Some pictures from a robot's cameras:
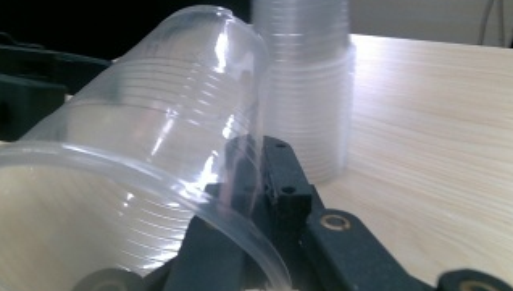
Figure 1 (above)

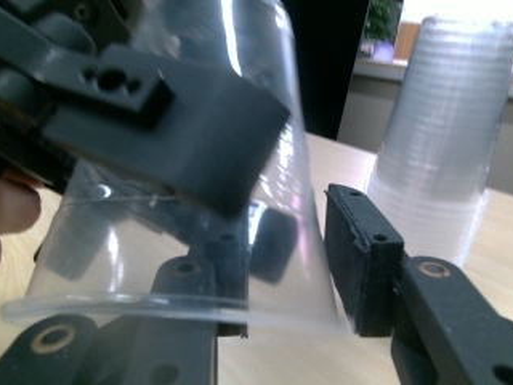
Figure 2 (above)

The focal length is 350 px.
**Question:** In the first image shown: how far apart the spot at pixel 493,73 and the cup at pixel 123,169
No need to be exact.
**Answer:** About 43 cm apart.

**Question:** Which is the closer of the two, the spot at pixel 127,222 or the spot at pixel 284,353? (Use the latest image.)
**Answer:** That's the spot at pixel 127,222.

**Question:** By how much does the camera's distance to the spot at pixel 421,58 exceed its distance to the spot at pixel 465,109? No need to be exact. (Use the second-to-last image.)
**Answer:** Estimated 11 cm.

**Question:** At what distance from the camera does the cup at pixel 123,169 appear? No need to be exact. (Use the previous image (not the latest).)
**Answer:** I'd estimate 7 cm.

